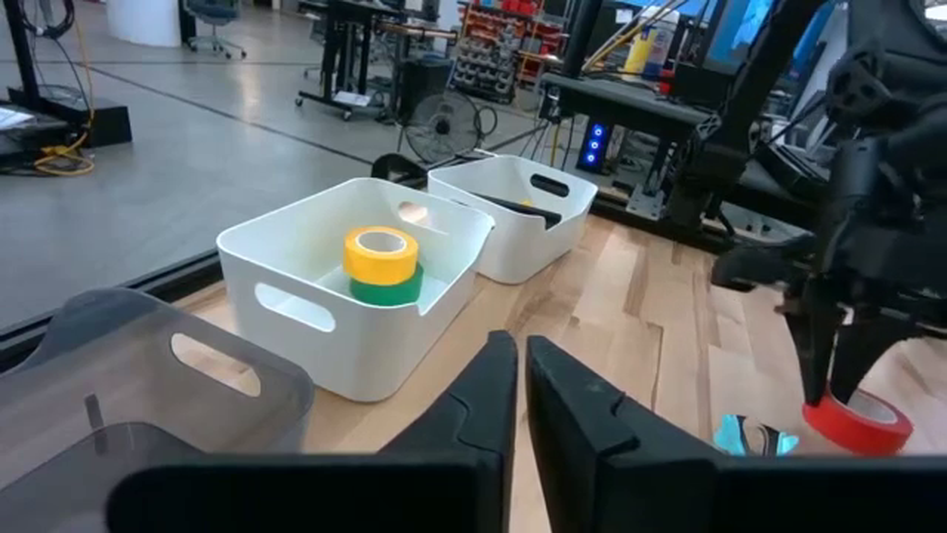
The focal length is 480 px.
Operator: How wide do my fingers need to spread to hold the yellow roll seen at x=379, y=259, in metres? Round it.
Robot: 0.06 metres
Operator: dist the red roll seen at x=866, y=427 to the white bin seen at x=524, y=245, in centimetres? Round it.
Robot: 30 centimetres
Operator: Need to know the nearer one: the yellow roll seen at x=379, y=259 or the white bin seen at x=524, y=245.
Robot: the yellow roll
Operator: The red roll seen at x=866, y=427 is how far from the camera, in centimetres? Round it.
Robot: 32 centimetres
